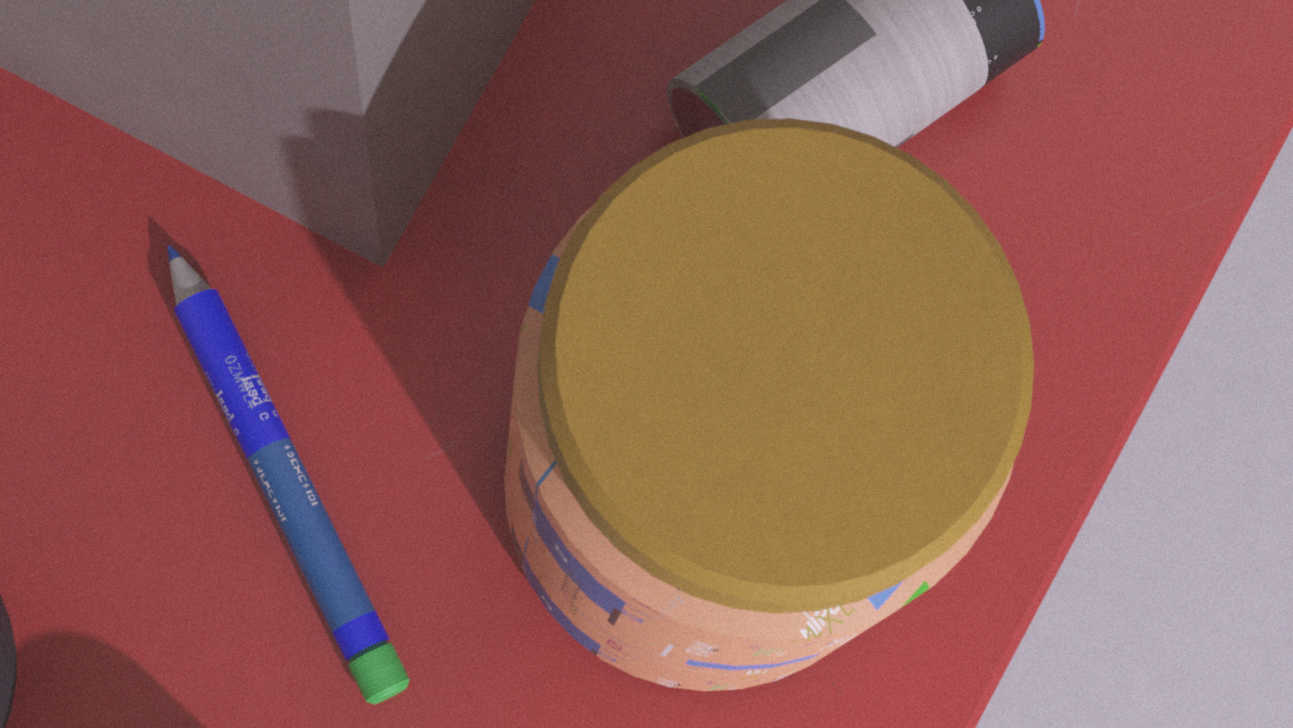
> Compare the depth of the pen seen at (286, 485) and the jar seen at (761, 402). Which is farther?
pen
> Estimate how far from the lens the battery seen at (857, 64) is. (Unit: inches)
15.7
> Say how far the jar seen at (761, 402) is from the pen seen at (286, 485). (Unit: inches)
4.9
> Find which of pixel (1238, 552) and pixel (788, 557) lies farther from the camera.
pixel (1238, 552)
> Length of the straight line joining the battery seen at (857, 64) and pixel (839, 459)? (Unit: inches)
4.6
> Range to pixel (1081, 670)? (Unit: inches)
41.6
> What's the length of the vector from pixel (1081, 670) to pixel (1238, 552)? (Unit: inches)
3.7
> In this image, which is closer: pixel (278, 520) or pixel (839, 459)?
pixel (839, 459)
